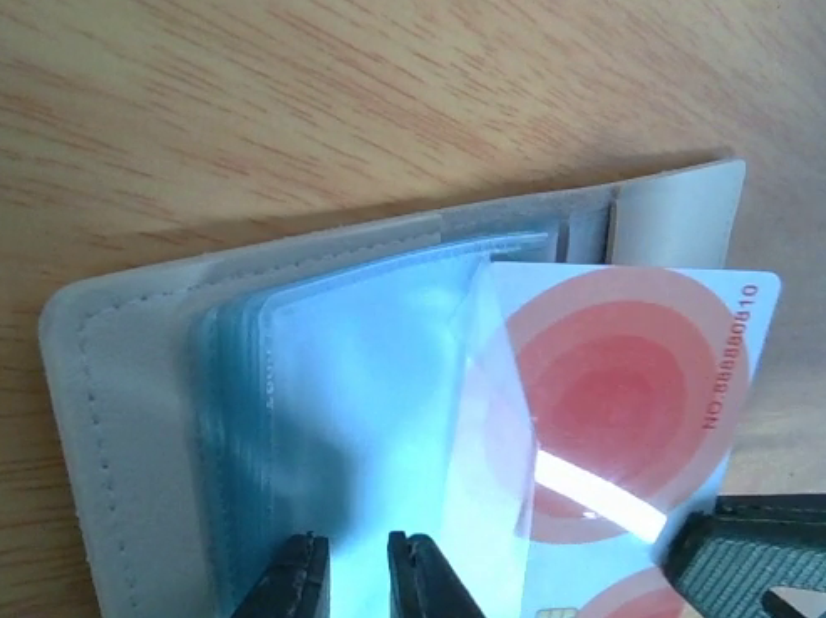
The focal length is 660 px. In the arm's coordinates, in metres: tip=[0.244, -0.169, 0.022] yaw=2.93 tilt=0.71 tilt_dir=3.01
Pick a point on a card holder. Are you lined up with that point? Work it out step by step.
Card holder: at (128, 446)
Going straight down, the gripper lands at: (330, 546)
Error right in the picture ≈ -0.026 m
Error up in the picture ≈ 0.026 m
Picture right, in the arm's axes = (cos(yaw), sin(yaw)) = (cos(2.93), sin(2.93)) = (-0.978, 0.210)
Picture up, in the arm's axes = (-sin(yaw), cos(yaw)) = (-0.210, -0.978)
Move = error right × picture right + error up × picture up = -0.026 × (-0.978, 0.210) + 0.026 × (-0.210, -0.978) = (0.020, -0.031) m
Target = tip + move = (0.244, -0.169) + (0.020, -0.031) = (0.264, -0.200) m
Distance to move = √(0.020² + (-0.031)²) = 0.037 m
Lined up (within 0.02 m)? 0.037 ≥ 0.02, so no
